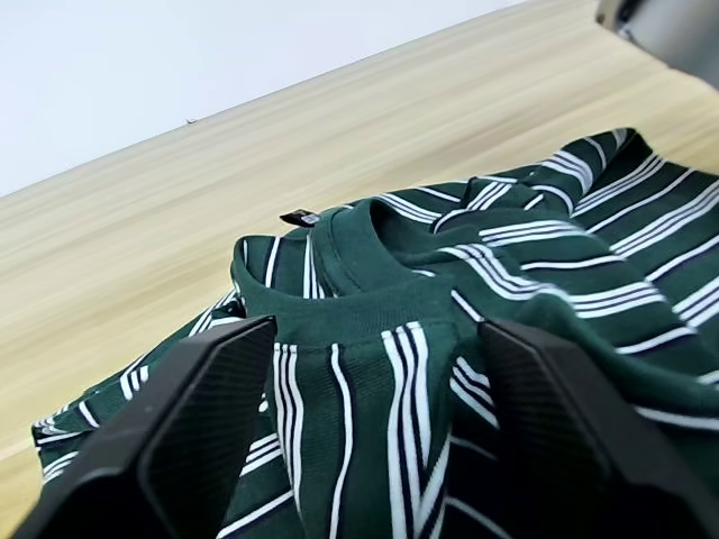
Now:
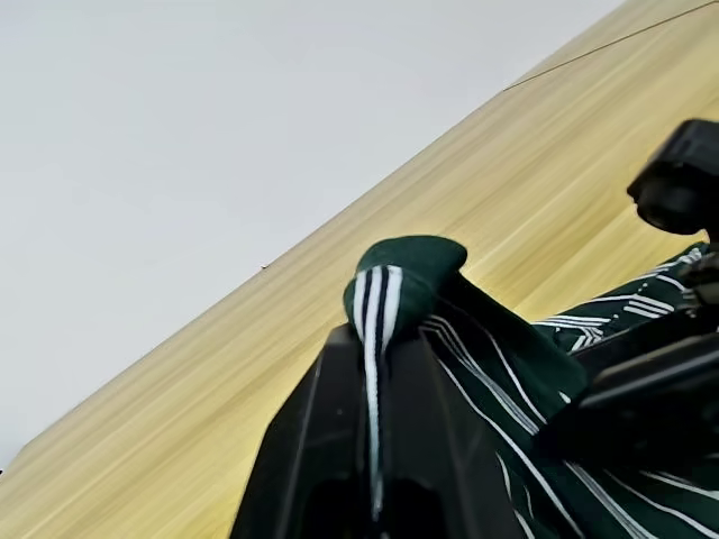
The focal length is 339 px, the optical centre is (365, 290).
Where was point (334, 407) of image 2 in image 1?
on the gripper
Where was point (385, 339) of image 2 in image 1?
moved
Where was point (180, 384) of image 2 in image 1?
[42, 214]
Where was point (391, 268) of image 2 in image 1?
moved
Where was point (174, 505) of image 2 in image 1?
out of view
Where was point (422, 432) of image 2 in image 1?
on the gripper
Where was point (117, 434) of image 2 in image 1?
out of view
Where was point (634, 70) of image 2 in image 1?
hidden
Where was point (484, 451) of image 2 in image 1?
on the gripper
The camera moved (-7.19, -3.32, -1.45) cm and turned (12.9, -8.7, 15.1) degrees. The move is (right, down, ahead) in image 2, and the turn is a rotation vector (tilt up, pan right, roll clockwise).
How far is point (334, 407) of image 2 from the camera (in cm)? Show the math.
Same point in image 1: it moves with the camera, so can't triangulate
Depth ≈ 6.3 cm
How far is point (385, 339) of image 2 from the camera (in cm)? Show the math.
Same point in image 1: it moved, so can't triangulate
Depth ≈ 7.3 cm
